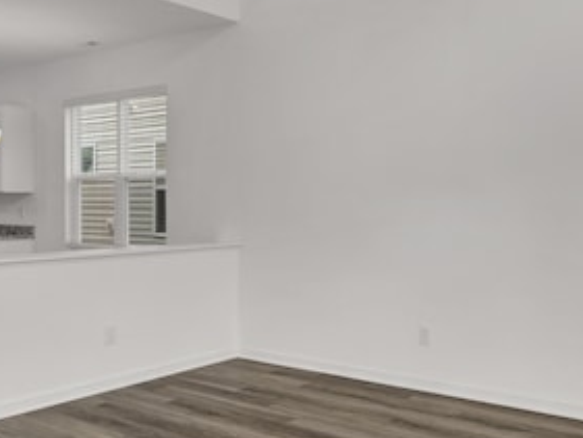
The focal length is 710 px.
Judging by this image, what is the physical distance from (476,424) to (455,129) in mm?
1729

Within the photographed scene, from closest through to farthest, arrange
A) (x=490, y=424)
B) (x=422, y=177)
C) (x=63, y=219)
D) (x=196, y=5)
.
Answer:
(x=490, y=424) → (x=422, y=177) → (x=196, y=5) → (x=63, y=219)

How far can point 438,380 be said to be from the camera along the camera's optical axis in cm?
435

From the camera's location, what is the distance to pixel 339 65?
4838mm

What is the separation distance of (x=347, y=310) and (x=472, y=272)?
39.3 inches

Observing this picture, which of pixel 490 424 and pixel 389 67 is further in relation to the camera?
pixel 389 67

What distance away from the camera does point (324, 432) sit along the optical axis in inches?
146

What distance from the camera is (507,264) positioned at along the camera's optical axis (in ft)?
13.2

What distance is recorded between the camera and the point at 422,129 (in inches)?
173

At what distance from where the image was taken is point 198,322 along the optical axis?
5292 millimetres

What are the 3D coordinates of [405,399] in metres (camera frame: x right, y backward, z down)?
(0.70, -4.25, 1.09)

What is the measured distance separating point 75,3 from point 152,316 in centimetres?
224

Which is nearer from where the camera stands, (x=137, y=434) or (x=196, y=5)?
(x=137, y=434)

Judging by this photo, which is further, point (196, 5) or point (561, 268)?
point (196, 5)

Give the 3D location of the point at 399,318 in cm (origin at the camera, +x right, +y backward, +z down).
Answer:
(71, -455, 65)

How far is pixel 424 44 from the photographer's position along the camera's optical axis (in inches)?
172

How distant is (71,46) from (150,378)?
3.28m

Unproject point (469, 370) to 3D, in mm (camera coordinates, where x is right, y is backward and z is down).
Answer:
(1088, -4202, 921)

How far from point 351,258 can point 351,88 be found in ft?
3.77

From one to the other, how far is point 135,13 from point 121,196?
6.52 feet

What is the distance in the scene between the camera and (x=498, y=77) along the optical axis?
4.02m

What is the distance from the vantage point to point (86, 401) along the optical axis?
14.7 feet

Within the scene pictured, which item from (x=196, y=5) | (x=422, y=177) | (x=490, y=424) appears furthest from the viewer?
(x=196, y=5)
